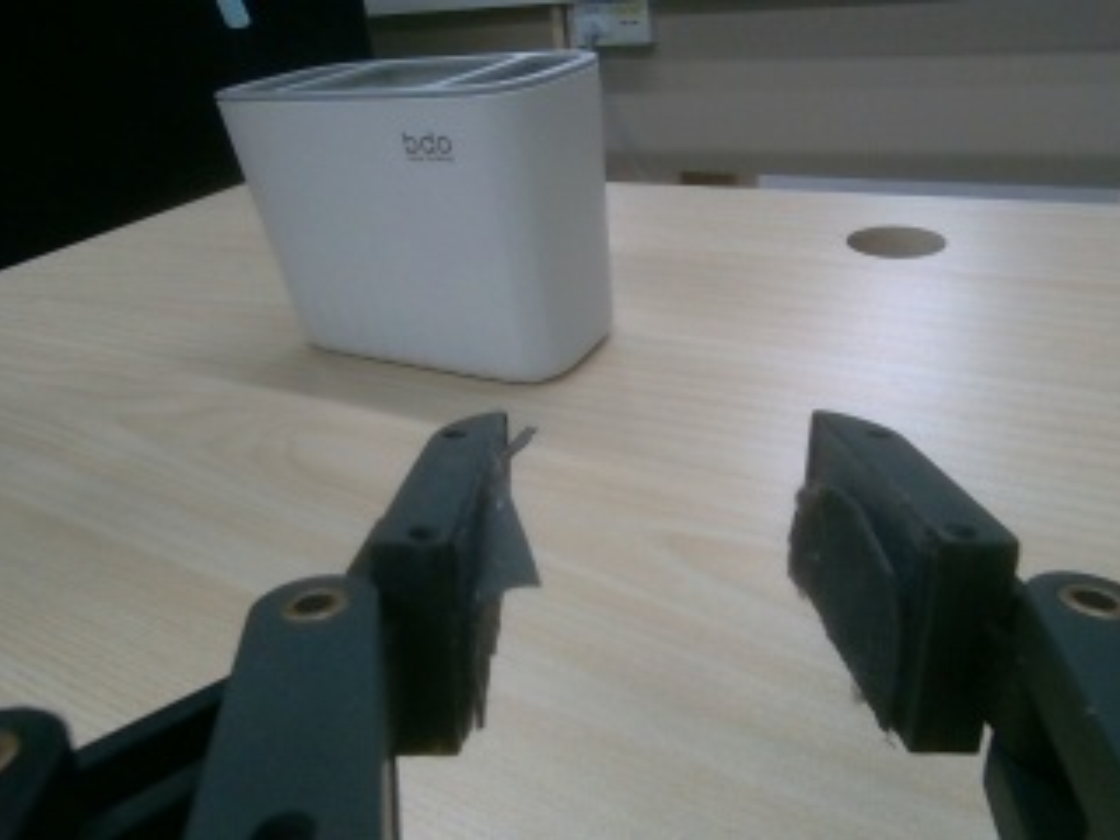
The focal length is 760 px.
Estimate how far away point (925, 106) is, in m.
1.408
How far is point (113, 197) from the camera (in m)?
0.916
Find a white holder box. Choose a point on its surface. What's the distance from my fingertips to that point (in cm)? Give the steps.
Where the fingertips would meet: at (649, 478), depth ≈ 11.2 cm
White holder box: at (425, 169), depth ≈ 26.1 cm
Forward = object depth − fingertip depth = 26.1 − 11.2 = 14.9 cm
Right of the fingertips ≈ -6.5 cm
Down from the fingertips ≈ -9.5 cm
Total distance = √(forward² + right² + down²) = √(14.9² + (-6.5)² + (-9.5)²) = 18.8 cm
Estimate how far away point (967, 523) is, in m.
0.075
